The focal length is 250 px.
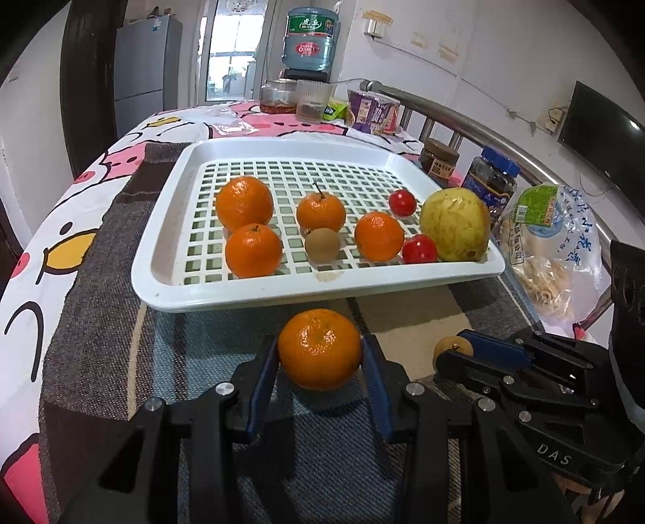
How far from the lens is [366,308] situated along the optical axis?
173 mm

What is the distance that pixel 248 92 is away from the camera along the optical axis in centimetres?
216.7

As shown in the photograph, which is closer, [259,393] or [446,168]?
[259,393]

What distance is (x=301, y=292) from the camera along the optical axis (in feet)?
0.418

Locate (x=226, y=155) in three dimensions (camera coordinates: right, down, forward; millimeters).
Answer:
(-118, -155, 272)

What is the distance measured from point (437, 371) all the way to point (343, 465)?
88mm

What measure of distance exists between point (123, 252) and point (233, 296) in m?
0.135

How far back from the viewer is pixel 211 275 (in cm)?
15.5

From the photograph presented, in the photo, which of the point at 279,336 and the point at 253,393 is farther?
the point at 279,336

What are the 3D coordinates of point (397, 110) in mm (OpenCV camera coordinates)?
(233, -495, 587)

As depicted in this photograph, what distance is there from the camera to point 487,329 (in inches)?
7.13

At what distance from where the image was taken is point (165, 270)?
0.141 m

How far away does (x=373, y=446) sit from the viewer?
0.109m

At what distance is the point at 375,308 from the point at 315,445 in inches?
4.03

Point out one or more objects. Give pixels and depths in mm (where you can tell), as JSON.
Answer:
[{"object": "plaid cloth", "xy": [100, 282]}, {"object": "white slotted tray", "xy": [169, 258], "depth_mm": 149}, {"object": "wall television", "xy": [601, 133]}, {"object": "big yellow pear", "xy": [455, 224], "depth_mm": 176}, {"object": "loose tangerine", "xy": [319, 349], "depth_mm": 103}]

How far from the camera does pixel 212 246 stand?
172 millimetres

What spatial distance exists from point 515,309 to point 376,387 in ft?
0.753

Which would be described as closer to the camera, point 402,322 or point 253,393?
point 253,393
